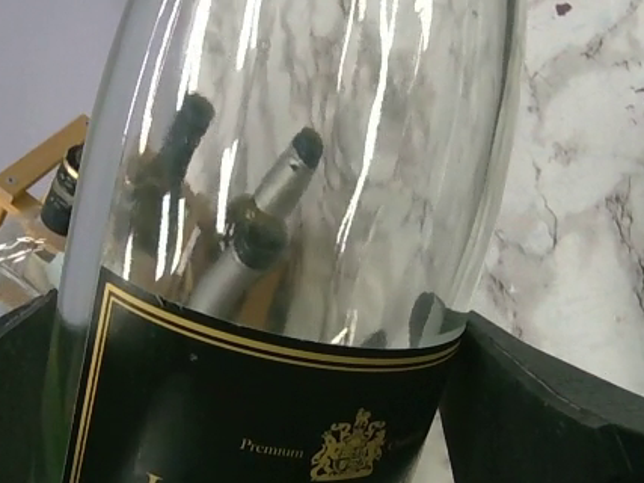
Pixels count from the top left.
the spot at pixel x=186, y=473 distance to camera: 94 millimetres
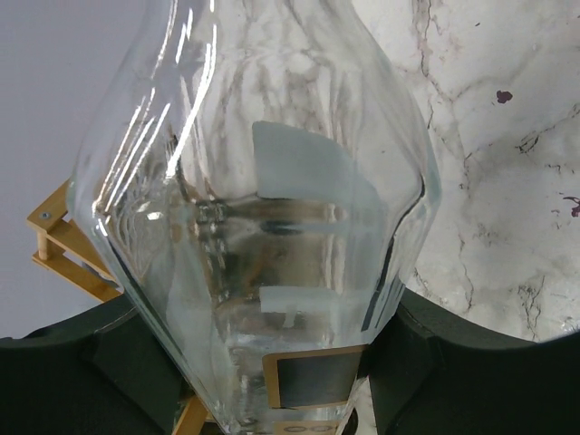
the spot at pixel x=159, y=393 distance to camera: 103 millimetres
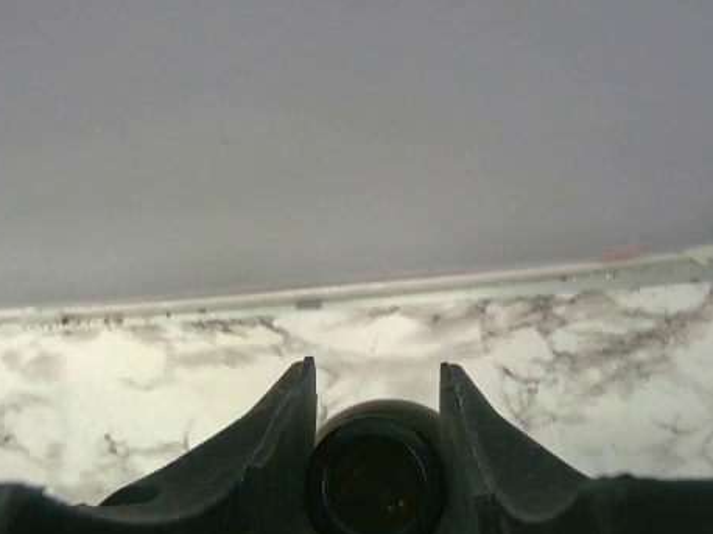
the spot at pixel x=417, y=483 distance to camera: 119 millimetres
